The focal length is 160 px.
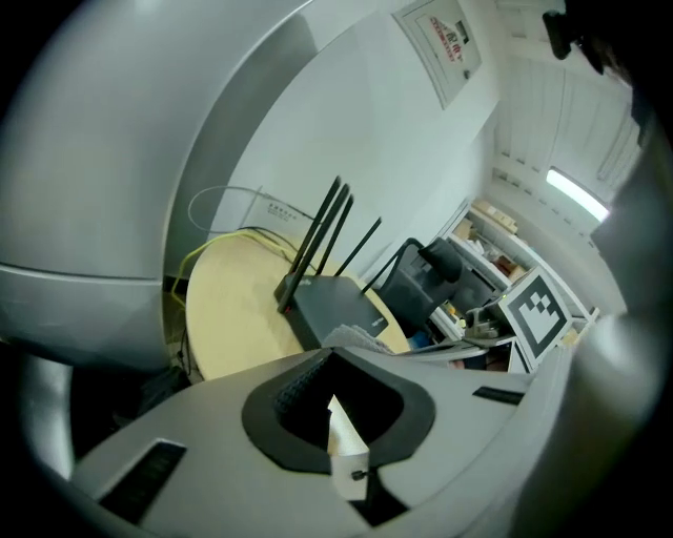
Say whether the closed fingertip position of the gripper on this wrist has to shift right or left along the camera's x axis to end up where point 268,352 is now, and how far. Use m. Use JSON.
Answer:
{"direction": "left", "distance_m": 0.096}

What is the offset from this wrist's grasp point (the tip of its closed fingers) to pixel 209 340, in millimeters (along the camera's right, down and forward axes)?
(-154, 37, 37)

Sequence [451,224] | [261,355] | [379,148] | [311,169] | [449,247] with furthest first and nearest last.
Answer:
[451,224] → [449,247] → [379,148] → [311,169] → [261,355]

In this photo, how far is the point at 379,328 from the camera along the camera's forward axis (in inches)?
13.22

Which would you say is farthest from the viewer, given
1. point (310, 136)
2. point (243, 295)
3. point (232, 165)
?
point (310, 136)

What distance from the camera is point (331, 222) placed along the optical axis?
193 mm

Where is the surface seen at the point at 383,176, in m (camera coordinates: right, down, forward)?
(0.217, -0.398, 0.641)

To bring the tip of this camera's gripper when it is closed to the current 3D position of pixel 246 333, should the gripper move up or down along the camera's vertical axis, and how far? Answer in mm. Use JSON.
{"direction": "down", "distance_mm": 40}

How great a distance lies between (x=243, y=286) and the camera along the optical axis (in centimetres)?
24.6

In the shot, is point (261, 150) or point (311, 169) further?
point (311, 169)

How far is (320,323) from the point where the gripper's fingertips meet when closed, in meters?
0.133

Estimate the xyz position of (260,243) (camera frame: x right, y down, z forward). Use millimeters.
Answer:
(-189, -54, 379)

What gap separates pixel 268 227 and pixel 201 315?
422mm

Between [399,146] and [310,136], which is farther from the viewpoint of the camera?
[399,146]

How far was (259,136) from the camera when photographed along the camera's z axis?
1.131 ft

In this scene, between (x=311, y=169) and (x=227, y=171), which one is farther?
(x=311, y=169)

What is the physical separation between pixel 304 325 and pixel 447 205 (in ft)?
5.961

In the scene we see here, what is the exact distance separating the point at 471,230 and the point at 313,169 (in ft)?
7.194

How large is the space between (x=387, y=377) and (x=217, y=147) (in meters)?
0.564

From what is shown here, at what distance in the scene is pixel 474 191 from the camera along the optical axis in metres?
1.696

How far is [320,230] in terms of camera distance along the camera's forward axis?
19.3 cm

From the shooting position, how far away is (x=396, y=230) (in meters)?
0.960

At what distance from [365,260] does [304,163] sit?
2.211 feet

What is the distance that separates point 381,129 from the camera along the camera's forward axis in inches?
19.13

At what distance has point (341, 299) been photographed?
1.081 ft

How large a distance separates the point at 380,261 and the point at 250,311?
3.204 ft

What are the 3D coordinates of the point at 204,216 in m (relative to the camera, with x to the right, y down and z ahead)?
(-0.410, -0.150, 0.406)
